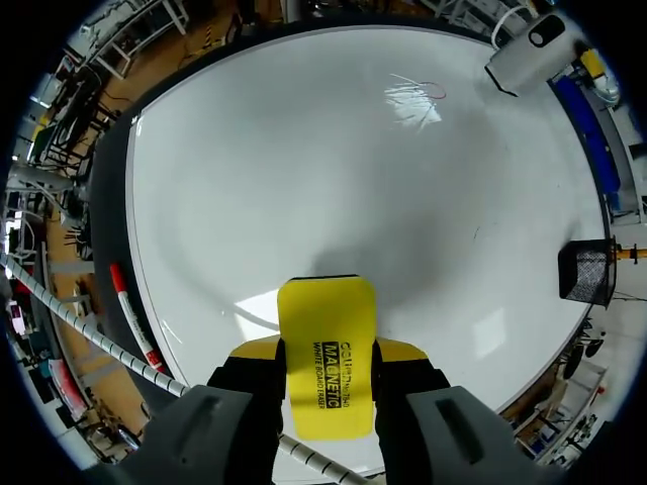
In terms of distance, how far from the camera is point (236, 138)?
6.65 inches

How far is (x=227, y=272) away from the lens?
164 millimetres

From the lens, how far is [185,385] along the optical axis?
0.521 ft

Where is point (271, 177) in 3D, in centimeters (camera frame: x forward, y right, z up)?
(16.7, -4.8, 5.9)

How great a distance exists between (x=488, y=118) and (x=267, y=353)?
1.031 feet

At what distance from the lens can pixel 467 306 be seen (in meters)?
0.163

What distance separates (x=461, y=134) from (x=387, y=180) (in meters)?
0.109

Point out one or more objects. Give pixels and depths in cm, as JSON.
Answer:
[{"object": "eraser", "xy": [326, 349], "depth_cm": 9.2}]

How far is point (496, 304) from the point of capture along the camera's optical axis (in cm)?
16.3

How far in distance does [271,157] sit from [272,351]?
152mm

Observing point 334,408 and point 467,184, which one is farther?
point 467,184

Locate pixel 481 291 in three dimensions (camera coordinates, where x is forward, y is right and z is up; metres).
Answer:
(0.163, 0.147, -0.042)

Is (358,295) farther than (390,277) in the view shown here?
No

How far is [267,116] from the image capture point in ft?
0.557

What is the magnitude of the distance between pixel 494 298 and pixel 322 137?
22.7 cm

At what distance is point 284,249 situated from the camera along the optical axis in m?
0.165

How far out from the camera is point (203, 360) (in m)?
0.161
